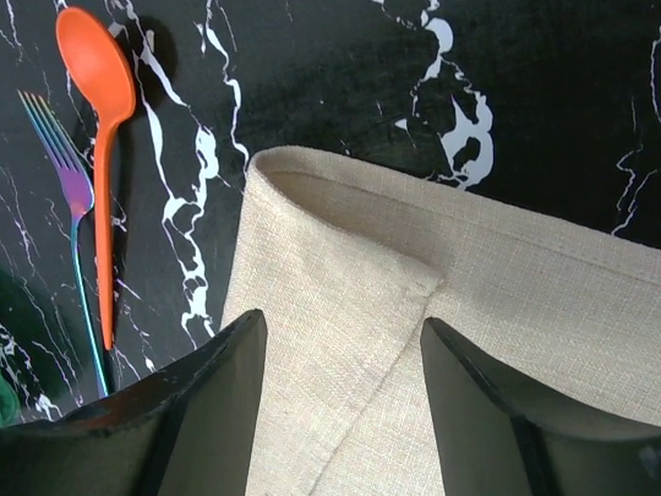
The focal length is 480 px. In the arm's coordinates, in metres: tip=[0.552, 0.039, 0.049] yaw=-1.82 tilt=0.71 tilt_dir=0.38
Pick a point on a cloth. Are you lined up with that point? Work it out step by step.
Cloth: at (356, 250)
Where the gripper would land if lowered straight down: (376, 293)
Offset right in the picture ≈ -0.007 m
Offset up in the picture ≈ 0.015 m
Picture right, in the arm's axes = (cos(yaw), sin(yaw)) = (cos(-1.82), sin(-1.82)) = (-0.247, -0.969)
Picture up, in the arm's axes = (-sin(yaw), cos(yaw)) = (0.969, -0.247)
Move = offset right × picture right + offset up × picture up = -0.007 × (-0.247, -0.969) + 0.015 × (0.969, -0.247) = (0.016, 0.003) m
Goal = tip + move = (0.552, 0.039) + (0.016, 0.003) = (0.568, 0.042) m
Distance to move = √(0.016² + 0.003²) = 0.016 m
Lined up (within 0.02 m)? 0.016 < 0.02, so yes
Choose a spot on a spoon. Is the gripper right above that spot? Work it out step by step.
Spoon: at (96, 61)
Where the gripper would land if lowered straight down: (376, 293)
Offset right in the picture ≈ -0.117 m
Offset up in the picture ≈ 0.083 m
Picture right, in the arm's axes = (cos(yaw), sin(yaw)) = (cos(-1.82), sin(-1.82)) = (-0.247, -0.969)
Picture up, in the arm's axes = (-sin(yaw), cos(yaw)) = (0.969, -0.247)
Move = offset right × picture right + offset up × picture up = -0.117 × (-0.247, -0.969) + 0.083 × (0.969, -0.247) = (0.109, 0.093) m
Goal = tip + move = (0.552, 0.039) + (0.109, 0.093) = (0.661, 0.132) m
Distance to move = √(0.109² + 0.093²) = 0.143 m
Lined up (within 0.02 m)? 0.143 ≥ 0.02, so no
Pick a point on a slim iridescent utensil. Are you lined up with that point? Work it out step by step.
Slim iridescent utensil: at (60, 147)
Where the gripper would land if lowered straight down: (376, 293)
Offset right in the picture ≈ -0.169 m
Offset up in the picture ≈ 0.047 m
Picture right, in the arm's axes = (cos(yaw), sin(yaw)) = (cos(-1.82), sin(-1.82)) = (-0.247, -0.969)
Picture up, in the arm's axes = (-sin(yaw), cos(yaw)) = (0.969, -0.247)
Move = offset right × picture right + offset up × picture up = -0.169 × (-0.247, -0.969) + 0.047 × (0.969, -0.247) = (0.087, 0.152) m
Goal = tip + move = (0.552, 0.039) + (0.087, 0.152) = (0.639, 0.191) m
Distance to move = √(0.087² + 0.152²) = 0.175 m
Lined up (within 0.02 m)? 0.175 ≥ 0.02, so no
